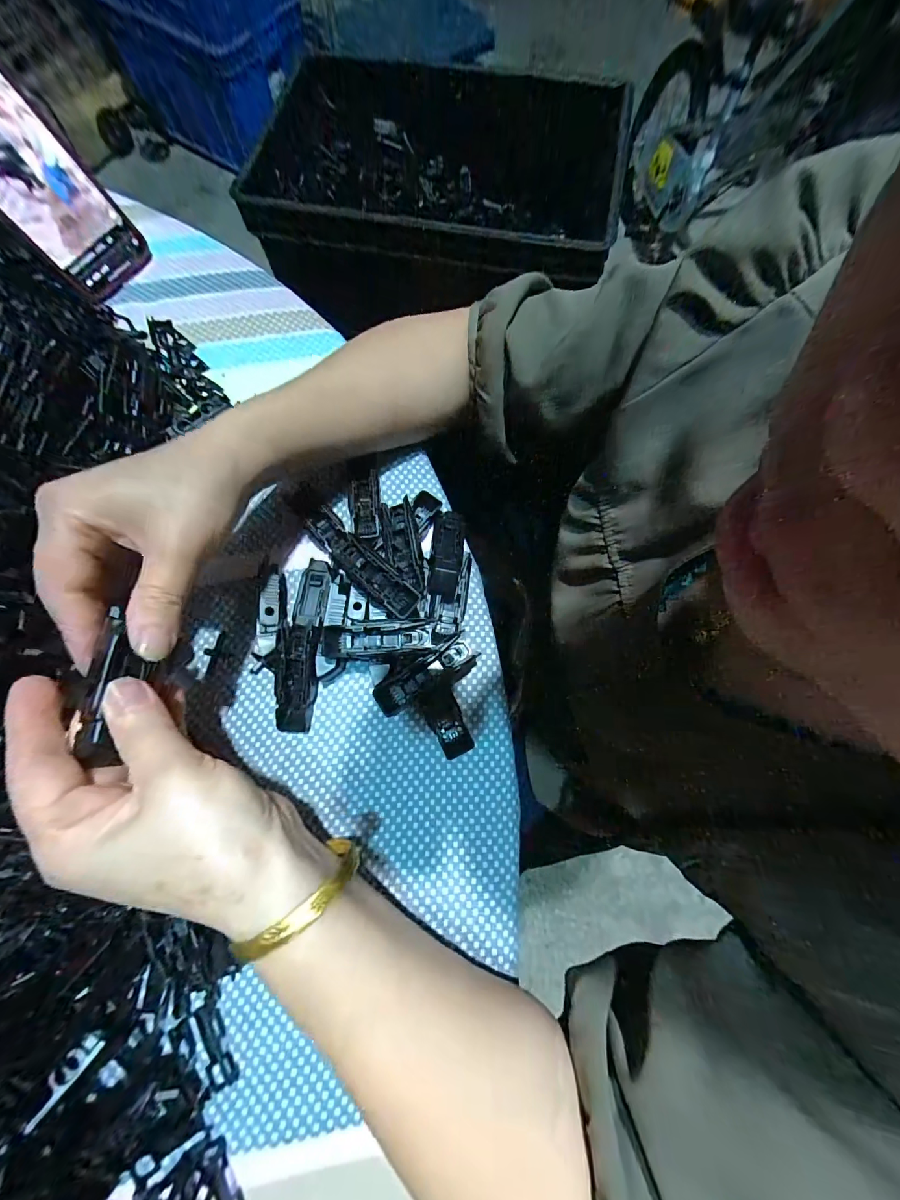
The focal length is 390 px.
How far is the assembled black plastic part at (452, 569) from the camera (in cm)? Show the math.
Endpoints: (453, 513), (444, 642)
Actual span ≈ 8.9 cm
Apparent span = √((453 − 444)² + (642 − 513)²) = 129 px
Depth = focal length × actual span ÷ apparent span = 390 × 8.9 ÷ 129 = 26.9 cm
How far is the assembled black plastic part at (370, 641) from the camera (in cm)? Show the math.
Endpoints: (320, 647), (431, 637)
Actual span ≈ 6.7 cm
Apparent span = √((431 − 320)² + (647 − 637)²) = 111 px
Depth = focal length × actual span ÷ apparent span = 390 × 6.7 ÷ 111 = 23.5 cm
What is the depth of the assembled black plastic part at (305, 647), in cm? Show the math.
Endpoints: (311, 559), (289, 733)
Actual span ≈ 11.2 cm
Apparent span = √((311 − 289)² + (733 − 559)²) = 175 px
Depth = focal length × actual span ÷ apparent span = 390 × 11.2 ÷ 175 = 25.0 cm
